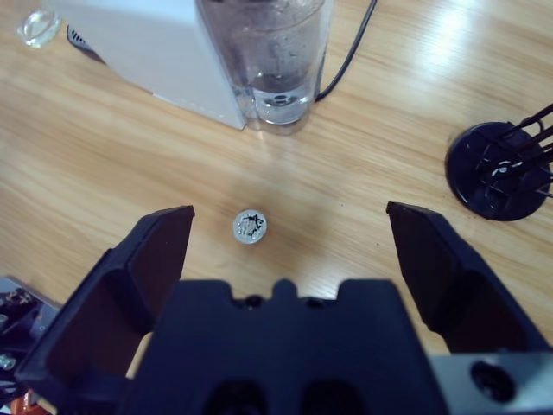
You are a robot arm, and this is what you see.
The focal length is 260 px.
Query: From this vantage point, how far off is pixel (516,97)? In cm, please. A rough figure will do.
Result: 29 centimetres or so.
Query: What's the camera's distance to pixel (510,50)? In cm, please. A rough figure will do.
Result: Pixel (510,50) sits about 30 centimetres away.
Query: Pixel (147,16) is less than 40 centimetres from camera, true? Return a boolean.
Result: True
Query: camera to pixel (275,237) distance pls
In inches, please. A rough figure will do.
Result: Roughly 11 inches from the viewpoint.
